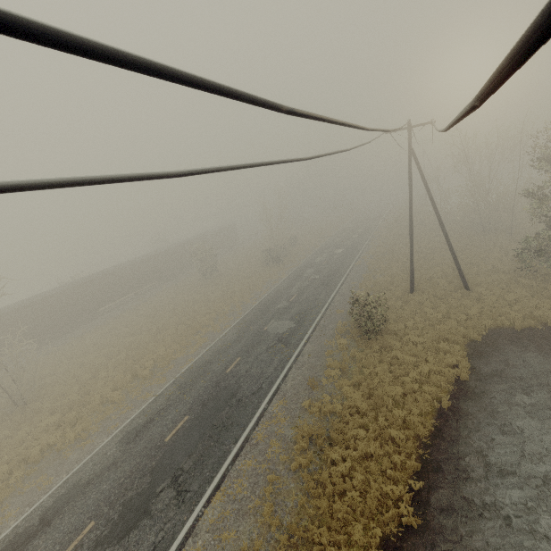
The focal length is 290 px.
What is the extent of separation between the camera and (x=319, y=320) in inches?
855

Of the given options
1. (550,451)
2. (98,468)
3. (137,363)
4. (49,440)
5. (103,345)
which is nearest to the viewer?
(550,451)

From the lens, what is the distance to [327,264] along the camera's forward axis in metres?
34.0

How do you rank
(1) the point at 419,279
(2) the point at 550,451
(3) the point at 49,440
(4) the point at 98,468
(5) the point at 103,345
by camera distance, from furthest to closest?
(5) the point at 103,345 → (1) the point at 419,279 → (3) the point at 49,440 → (4) the point at 98,468 → (2) the point at 550,451

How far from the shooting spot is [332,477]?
10549mm

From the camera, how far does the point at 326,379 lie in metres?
15.3

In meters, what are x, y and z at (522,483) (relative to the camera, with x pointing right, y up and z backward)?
(7.86, -6.62, -9.18)

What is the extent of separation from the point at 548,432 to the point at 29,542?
63.5 feet

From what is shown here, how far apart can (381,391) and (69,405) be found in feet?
63.2

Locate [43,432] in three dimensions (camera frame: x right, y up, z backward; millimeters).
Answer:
(-13369, -9034, -16340)

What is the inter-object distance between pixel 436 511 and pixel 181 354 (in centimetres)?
1765

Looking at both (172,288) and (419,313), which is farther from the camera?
(172,288)

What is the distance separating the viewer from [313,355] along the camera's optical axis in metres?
17.7

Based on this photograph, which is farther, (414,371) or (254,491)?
(414,371)

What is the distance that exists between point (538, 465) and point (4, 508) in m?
21.0

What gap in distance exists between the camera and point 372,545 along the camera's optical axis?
838cm

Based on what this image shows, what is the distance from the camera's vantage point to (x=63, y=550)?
981 centimetres

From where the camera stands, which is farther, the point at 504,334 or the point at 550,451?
the point at 504,334

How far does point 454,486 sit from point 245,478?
24.1ft

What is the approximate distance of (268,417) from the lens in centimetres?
1377
